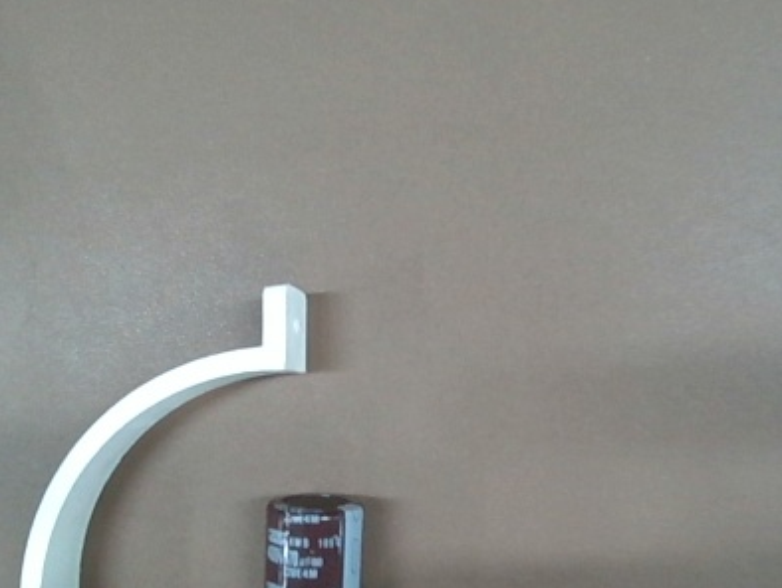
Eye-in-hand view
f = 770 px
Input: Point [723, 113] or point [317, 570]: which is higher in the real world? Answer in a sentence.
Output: It's point [317, 570].
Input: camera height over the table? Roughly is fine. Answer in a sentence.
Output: It's 10 inches up.
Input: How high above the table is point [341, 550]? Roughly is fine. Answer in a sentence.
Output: Its height is 1 inch.
